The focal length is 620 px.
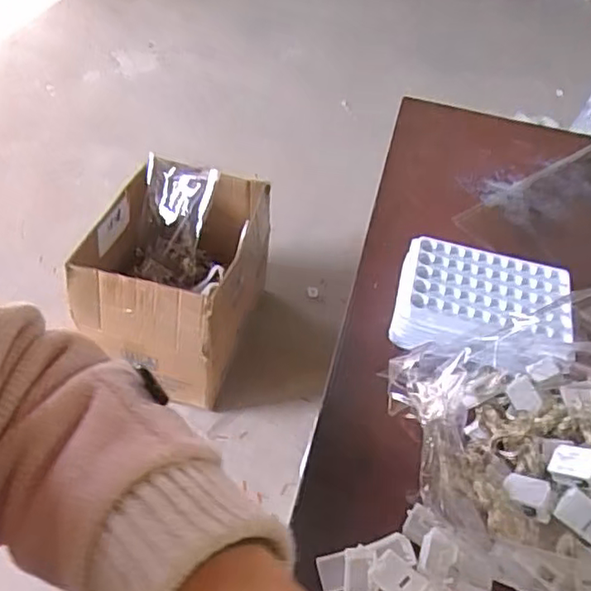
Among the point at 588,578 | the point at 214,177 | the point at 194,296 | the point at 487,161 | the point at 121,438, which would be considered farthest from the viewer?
the point at 214,177

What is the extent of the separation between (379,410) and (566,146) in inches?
17.62

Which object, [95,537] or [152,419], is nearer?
[95,537]

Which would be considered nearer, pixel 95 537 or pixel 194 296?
pixel 95 537

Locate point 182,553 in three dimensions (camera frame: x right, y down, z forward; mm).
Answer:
(-41, 94, 226)

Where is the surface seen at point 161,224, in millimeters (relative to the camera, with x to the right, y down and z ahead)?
(-279, -148, 1289)

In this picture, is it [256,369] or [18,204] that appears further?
[18,204]

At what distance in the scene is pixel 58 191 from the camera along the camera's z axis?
174.5 cm

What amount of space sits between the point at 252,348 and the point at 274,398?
5.35 inches

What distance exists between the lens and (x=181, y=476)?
0.263 meters

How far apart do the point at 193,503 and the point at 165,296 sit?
0.856 meters

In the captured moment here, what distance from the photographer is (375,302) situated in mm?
512

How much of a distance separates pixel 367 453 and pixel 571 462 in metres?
0.128

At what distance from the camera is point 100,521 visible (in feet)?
0.823

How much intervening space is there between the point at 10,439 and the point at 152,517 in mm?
90

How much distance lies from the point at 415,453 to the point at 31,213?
1.512m

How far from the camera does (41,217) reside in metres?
1.641

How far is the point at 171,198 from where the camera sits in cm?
127.8

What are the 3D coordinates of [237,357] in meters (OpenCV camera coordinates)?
(-0.133, 0.142, 1.405)

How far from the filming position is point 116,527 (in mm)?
246

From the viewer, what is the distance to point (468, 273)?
1.623 ft

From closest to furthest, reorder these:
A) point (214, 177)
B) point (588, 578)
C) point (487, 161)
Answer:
point (588, 578)
point (487, 161)
point (214, 177)

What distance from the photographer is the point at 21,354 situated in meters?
0.317
